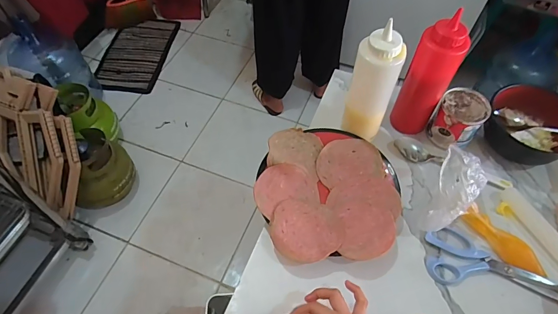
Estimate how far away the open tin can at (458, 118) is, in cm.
58.7
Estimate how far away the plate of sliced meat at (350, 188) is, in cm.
54.4
